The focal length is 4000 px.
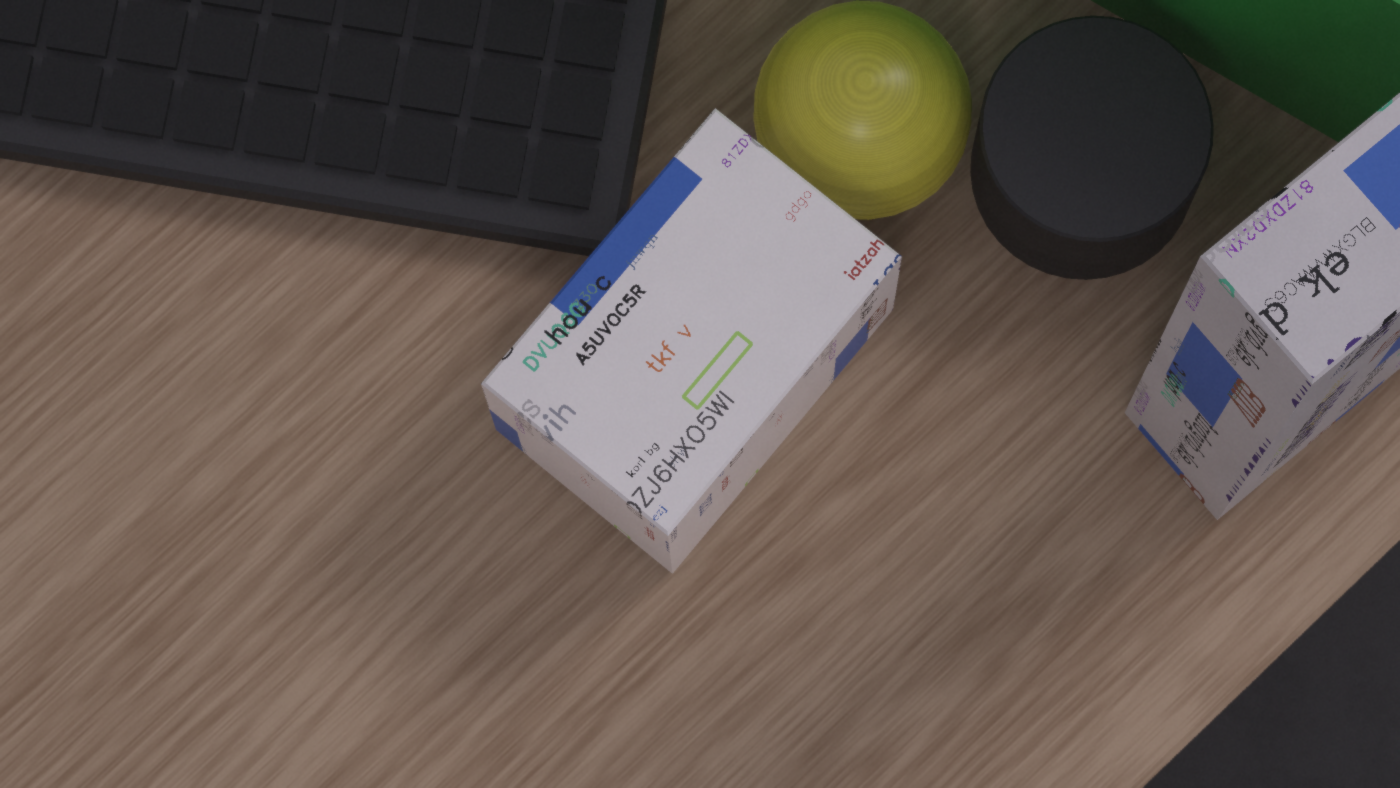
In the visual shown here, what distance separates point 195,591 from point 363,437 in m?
0.059

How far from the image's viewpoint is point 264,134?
1049mm

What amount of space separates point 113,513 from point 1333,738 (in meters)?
0.820

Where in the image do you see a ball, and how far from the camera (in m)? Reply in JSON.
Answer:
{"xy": [865, 106], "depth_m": 1.008}

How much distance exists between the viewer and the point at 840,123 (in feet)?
3.312

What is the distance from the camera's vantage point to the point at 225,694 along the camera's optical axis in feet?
3.403

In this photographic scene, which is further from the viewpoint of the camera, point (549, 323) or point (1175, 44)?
point (1175, 44)

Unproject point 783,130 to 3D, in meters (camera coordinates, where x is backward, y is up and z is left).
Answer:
(-1.018, 0.067, -0.021)

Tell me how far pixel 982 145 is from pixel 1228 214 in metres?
0.081

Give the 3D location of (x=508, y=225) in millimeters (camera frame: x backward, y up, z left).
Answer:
(-1047, 44, 50)

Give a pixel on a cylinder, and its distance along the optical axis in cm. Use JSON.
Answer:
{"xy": [1090, 147], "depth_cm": 101.7}

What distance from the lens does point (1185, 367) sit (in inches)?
37.64

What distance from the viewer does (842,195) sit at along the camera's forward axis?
1021 millimetres

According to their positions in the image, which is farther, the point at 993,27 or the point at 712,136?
the point at 993,27

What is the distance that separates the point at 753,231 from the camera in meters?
0.996

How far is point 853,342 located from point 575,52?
108 mm

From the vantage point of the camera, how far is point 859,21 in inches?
40.08

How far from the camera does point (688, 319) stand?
0.991 m

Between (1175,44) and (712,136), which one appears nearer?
(712,136)
